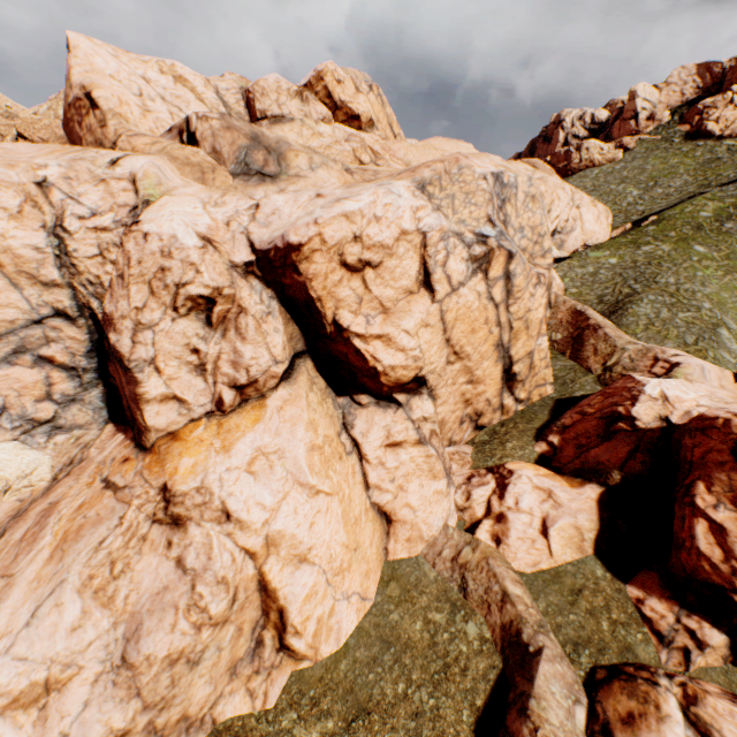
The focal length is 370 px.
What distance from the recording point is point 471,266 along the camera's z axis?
60.3ft

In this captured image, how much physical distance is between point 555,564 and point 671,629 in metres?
4.01

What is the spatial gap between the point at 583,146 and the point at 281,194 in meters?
77.1

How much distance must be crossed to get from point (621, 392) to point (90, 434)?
29346mm

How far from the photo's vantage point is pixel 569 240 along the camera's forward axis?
39.8 m

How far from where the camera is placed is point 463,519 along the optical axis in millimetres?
18438

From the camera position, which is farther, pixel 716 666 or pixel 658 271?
pixel 658 271

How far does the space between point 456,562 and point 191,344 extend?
15099 mm

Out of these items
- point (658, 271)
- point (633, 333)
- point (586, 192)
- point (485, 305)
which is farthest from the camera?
point (586, 192)

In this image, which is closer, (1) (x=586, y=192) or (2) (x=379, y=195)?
(2) (x=379, y=195)

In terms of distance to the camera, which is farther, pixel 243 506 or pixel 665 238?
pixel 665 238

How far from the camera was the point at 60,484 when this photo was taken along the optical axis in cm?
1709

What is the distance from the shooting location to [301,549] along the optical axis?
14.4 meters

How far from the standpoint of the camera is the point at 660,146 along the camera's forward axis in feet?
209

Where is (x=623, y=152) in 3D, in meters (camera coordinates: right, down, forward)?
(46.29, -39.18, 66.88)

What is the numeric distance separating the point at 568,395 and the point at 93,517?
87.6 ft

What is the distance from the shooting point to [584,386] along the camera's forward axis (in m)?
25.4

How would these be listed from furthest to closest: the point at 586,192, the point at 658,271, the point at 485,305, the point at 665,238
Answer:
the point at 586,192 → the point at 665,238 → the point at 658,271 → the point at 485,305

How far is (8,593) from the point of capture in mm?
12492

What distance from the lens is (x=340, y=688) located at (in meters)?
12.8

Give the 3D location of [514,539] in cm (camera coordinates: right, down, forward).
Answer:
(658, 773, 1666)

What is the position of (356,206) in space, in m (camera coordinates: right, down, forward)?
(-0.51, -6.84, 15.58)

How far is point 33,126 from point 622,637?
99.2m
